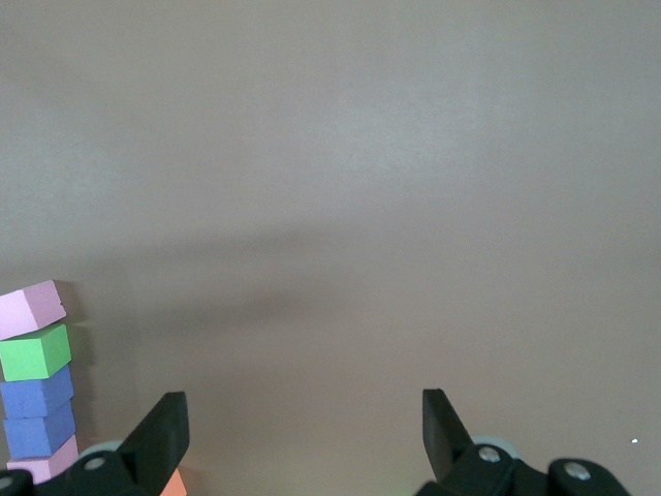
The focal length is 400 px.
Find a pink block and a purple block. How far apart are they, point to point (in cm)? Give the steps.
Pink block: at (31, 309), depth ≈ 55.1 cm
Purple block: at (31, 398), depth ≈ 57.0 cm
Difference in the image plane ≈ 13.2 cm
Depth difference = 57.0 − 55.1 = 1.9 cm
Straight-line distance = √(difference in the image plane² + depth difference²) = √(13.2² + 1.9²) = 13.3 cm
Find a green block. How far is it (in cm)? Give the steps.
Pixel: (35, 355)
Edge pixels: (30, 333), (41, 378)
Apparent size = √((41 − 30)² + (378 − 333)²) = 46 px
True size ≈ 6.6 cm
Distance from the camera = focal length × true size ÷ apparent size = 400 × 6.6 ÷ 46 = 57.4 cm
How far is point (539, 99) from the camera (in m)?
0.56
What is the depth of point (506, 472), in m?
0.10
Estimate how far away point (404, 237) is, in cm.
59.3
